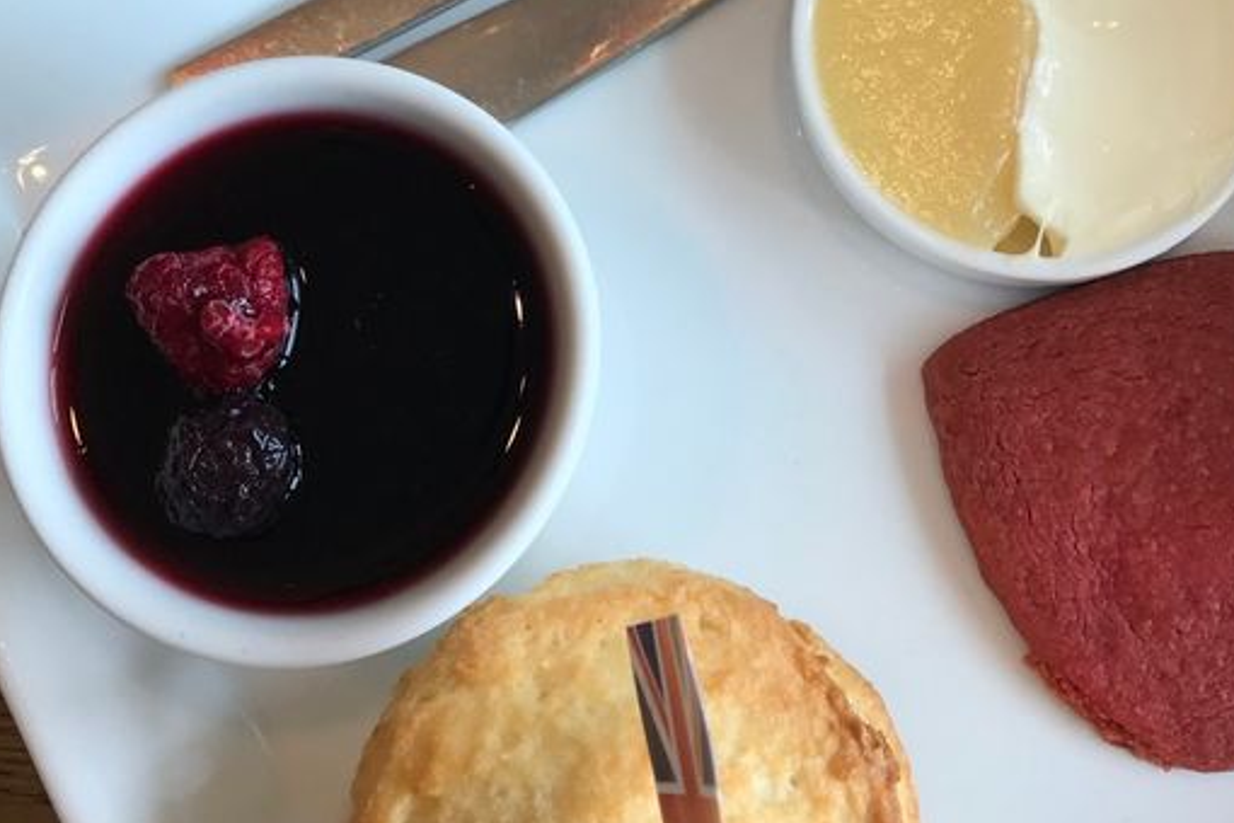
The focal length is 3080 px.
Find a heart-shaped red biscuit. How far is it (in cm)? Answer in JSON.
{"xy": [1181, 487], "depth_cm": 37.9}
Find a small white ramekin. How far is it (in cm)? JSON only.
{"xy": [73, 238], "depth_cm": 35.7}
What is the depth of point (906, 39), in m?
0.39
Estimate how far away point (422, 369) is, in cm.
36.4
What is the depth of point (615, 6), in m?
0.39
